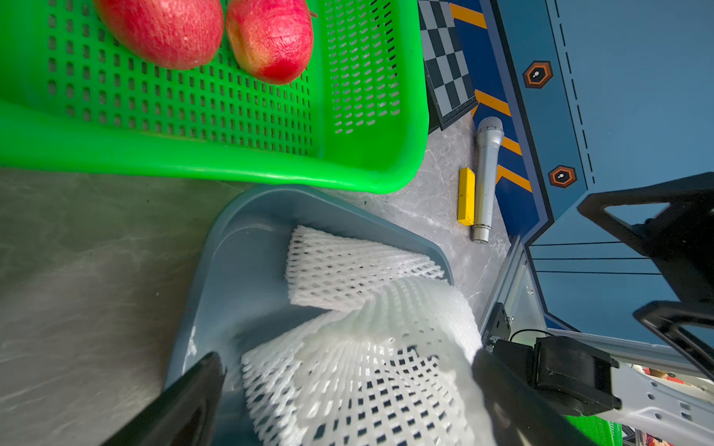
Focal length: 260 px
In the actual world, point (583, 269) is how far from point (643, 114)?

12.4 inches

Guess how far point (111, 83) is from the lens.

5.7 inches

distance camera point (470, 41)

20.3 inches

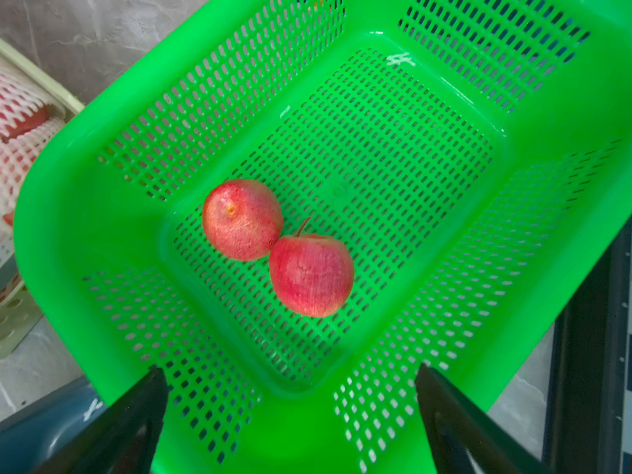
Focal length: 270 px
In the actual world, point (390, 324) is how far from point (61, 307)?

8.6 inches

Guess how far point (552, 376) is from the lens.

9.3 inches

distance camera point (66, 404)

7.3 inches

